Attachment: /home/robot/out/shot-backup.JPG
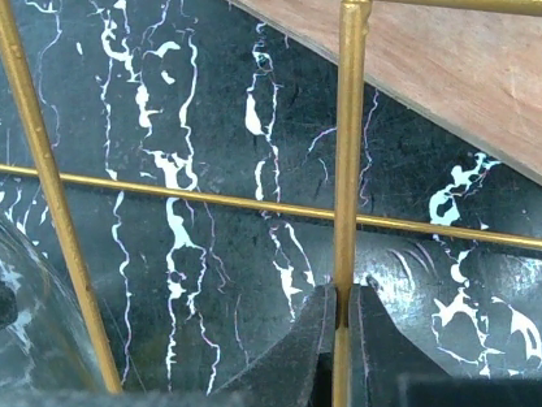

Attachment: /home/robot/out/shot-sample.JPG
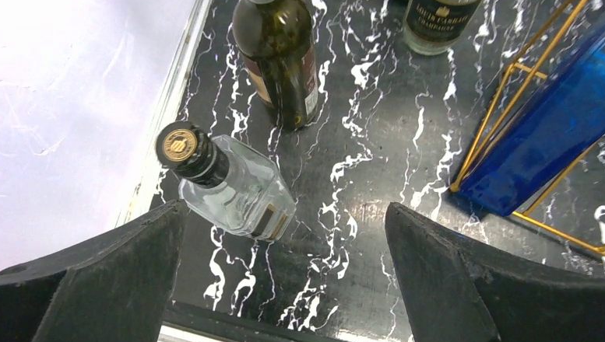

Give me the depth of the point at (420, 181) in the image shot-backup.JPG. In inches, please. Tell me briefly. Close to 11.8 in.
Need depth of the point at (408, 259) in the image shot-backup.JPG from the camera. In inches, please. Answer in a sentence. The camera is 11.5 in from the point at (408, 259) in the image shot-backup.JPG.
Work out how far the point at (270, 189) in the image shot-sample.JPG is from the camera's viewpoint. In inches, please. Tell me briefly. Looks like 11.3 in.
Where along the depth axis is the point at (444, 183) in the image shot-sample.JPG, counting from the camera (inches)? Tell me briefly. 17.2 in.
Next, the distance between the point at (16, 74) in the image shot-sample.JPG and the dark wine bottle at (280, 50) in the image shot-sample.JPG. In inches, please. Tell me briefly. Roughly 10.1 in.
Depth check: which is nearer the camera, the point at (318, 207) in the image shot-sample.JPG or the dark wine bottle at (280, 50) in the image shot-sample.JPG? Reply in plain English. Closer: the dark wine bottle at (280, 50) in the image shot-sample.JPG
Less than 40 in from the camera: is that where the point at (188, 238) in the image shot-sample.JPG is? Yes.
